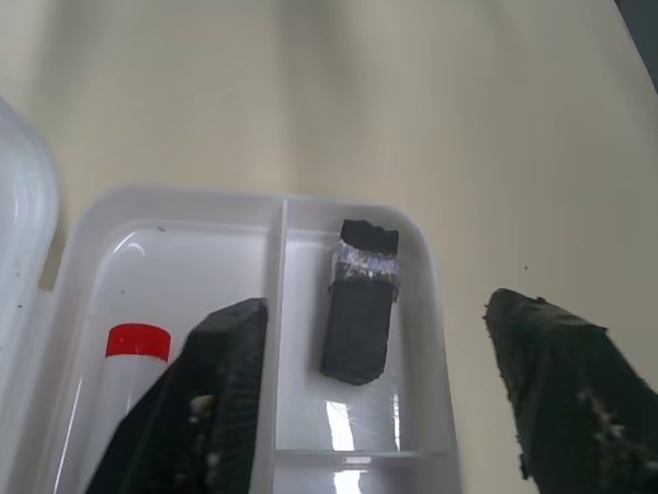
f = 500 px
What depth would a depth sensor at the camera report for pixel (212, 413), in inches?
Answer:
2.6 in
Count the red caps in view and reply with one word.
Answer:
One
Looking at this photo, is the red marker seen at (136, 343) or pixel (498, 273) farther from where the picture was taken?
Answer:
pixel (498, 273)
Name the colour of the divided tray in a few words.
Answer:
White
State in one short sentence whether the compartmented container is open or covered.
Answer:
The container is open.
